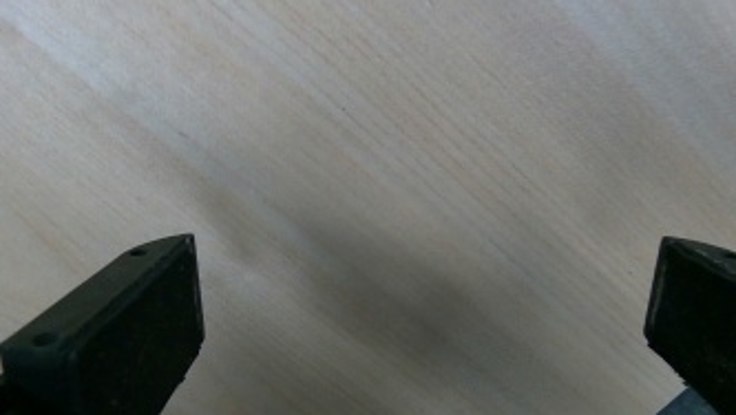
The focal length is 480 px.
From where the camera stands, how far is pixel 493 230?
0.123m

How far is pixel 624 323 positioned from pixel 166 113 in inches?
5.19

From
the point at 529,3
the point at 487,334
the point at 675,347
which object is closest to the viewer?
the point at 675,347

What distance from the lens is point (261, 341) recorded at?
13.1cm

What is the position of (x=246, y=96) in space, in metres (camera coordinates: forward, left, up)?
(0.113, 0.028, 0.026)

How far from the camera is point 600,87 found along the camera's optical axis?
11.3cm

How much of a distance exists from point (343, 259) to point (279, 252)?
1.6cm

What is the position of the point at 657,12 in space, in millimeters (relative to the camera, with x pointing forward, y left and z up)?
(109, -66, 45)

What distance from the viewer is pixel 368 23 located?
109 mm

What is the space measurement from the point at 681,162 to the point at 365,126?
0.261ft

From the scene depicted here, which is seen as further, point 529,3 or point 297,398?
point 297,398

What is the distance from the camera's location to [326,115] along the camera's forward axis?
0.115 m

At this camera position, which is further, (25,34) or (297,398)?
(297,398)

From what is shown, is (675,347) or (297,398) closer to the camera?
(675,347)

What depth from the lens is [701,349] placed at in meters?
0.075

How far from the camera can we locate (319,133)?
0.116 meters

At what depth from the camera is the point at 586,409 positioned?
0.139 m

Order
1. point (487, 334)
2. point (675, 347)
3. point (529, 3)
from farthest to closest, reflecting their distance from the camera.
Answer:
point (487, 334) → point (529, 3) → point (675, 347)

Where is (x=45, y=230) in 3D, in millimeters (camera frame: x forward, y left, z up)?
(121, 81, -6)

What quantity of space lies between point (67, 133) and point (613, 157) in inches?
5.20

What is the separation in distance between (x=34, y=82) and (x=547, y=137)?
121 mm

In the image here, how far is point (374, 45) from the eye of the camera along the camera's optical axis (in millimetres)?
110

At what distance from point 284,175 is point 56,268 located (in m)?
0.064
